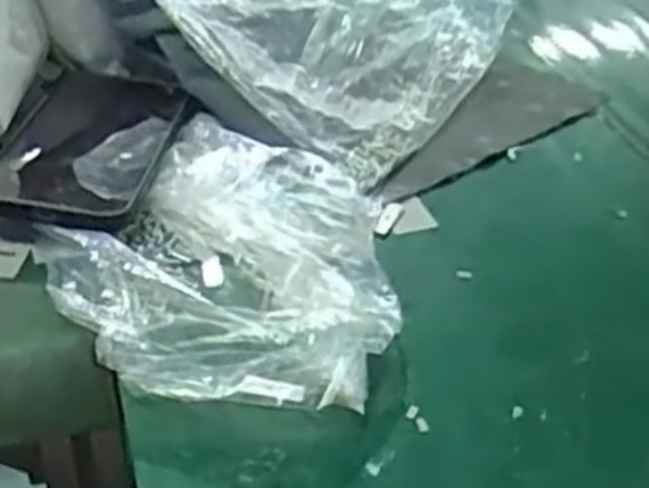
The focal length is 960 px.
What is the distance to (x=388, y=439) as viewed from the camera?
1.183 feet

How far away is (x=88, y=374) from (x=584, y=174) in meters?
0.28

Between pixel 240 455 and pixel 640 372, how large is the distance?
0.17 m

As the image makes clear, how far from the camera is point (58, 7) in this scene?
56.5 centimetres

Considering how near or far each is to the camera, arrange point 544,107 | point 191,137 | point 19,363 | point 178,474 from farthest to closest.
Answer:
point 544,107 > point 191,137 > point 19,363 > point 178,474

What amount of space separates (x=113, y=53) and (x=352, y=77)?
0.14m

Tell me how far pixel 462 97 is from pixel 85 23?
0.734ft

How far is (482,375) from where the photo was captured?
39.0cm

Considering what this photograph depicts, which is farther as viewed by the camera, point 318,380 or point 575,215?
point 575,215

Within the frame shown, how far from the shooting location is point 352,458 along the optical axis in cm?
35.2

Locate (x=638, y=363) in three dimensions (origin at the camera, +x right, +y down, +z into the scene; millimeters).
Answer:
(126, 48, 401)

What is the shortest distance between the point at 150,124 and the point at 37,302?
202 millimetres

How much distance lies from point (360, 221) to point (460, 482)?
11.6 centimetres

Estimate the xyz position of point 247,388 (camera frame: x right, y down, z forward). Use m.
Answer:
(-0.030, 0.056, 0.367)

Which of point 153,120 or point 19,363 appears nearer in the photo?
point 19,363

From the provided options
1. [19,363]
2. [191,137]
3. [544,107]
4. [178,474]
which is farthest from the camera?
[544,107]

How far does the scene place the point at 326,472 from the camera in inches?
13.55

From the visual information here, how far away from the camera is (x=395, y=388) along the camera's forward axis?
1.243 ft

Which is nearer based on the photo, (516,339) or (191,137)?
(516,339)

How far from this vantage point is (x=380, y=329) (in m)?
0.38

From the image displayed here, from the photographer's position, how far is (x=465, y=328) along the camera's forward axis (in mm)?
409

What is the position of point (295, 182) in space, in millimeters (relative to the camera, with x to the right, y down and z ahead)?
(-13, -27, 419)

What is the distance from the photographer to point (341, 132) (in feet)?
1.64
